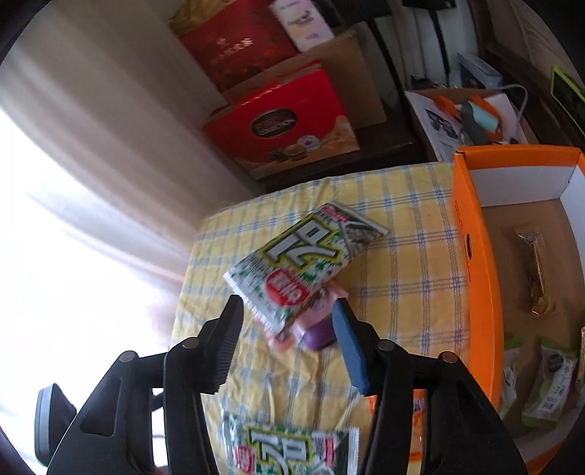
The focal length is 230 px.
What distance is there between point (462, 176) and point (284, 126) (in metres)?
0.44

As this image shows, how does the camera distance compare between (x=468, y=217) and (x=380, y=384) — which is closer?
(x=380, y=384)

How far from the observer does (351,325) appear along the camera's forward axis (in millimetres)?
92

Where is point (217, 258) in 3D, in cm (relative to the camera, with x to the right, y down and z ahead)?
(-10.2, 2.3, 32.0)

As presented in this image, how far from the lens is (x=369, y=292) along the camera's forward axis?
193 millimetres

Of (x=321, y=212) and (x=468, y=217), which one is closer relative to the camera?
(x=468, y=217)

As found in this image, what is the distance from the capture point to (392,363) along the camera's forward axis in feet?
0.21

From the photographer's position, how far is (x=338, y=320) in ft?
0.34

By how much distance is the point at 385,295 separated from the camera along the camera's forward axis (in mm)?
183

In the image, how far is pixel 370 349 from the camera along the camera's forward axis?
0.247ft

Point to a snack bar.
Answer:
[536,270]

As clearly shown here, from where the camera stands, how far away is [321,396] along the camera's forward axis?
0.17 m

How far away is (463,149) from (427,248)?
0.314ft

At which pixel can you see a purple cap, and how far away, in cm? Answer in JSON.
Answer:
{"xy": [318, 336], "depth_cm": 17.2}

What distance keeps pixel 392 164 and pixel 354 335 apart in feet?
1.71

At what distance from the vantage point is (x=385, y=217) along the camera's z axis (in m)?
0.21

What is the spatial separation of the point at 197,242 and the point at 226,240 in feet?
0.26

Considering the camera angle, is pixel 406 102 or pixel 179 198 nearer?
pixel 179 198

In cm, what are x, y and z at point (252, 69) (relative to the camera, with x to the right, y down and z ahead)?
(-8.4, -42.0, 42.4)
